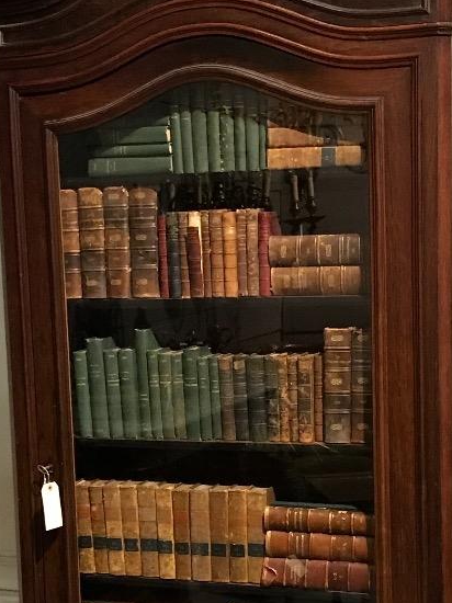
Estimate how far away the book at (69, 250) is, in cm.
261.7
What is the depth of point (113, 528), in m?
2.70
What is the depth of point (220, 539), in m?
2.65
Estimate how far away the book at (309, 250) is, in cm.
247.7
